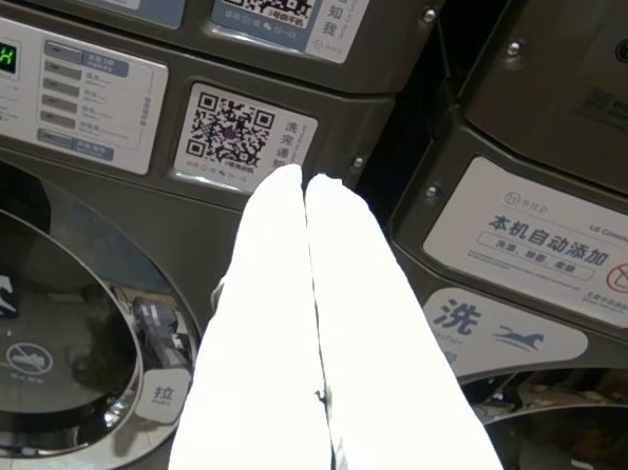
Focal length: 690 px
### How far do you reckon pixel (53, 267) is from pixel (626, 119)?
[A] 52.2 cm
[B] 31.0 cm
A

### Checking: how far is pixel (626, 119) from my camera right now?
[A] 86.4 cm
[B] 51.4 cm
B

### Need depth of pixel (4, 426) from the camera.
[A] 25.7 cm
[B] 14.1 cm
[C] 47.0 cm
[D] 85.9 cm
D

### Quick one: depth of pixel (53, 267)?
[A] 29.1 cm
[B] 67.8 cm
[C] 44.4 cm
B

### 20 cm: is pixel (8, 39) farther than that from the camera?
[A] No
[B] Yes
B

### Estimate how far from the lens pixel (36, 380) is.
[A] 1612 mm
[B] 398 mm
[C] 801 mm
C

